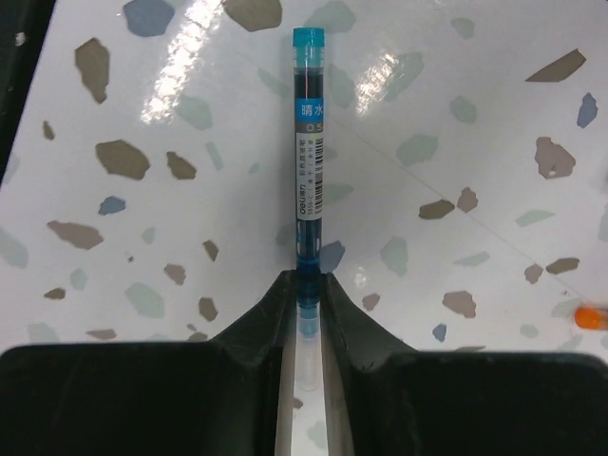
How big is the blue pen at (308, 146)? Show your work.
Real span ≈ 8.6 cm
Endpoints: (308, 28), (308, 275)
Span in pixels = 275 - 28 = 247 px
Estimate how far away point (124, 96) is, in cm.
12.6
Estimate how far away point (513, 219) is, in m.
0.152
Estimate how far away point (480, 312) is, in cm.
17.5
